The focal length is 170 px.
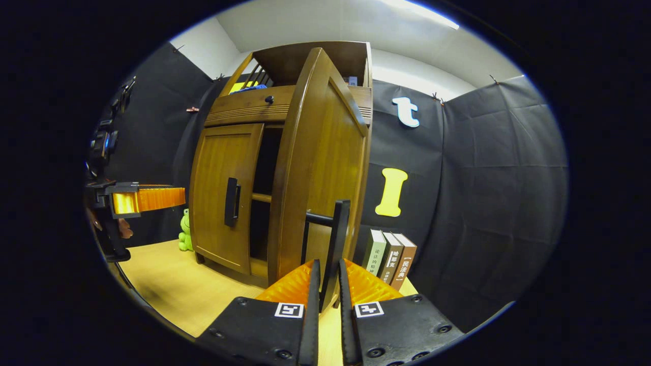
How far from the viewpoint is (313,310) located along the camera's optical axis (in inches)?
2.42

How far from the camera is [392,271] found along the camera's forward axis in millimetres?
430

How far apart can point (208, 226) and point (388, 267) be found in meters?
0.598

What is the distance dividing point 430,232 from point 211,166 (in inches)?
48.34

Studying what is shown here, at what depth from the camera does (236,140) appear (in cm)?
41.6

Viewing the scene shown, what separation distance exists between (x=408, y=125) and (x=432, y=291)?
1.254 metres

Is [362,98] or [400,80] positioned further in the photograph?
[400,80]

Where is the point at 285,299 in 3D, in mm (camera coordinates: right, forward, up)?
(-24, 70, -73)

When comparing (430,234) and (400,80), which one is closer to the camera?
(430,234)

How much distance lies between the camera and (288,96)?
1.333 feet

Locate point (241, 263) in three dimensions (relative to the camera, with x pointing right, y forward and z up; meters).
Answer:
(-0.270, 0.413, -0.276)

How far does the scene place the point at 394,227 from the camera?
0.963 m

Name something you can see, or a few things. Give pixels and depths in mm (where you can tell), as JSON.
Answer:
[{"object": "cabinet", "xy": [239, 168], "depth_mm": 413}, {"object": "light wooden desk", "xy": [173, 285]}]

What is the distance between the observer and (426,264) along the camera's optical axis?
82.8 cm

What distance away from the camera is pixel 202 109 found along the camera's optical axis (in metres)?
0.860

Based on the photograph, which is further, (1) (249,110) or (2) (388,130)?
(2) (388,130)

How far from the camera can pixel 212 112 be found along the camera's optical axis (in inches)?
16.97

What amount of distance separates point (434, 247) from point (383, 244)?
671 millimetres
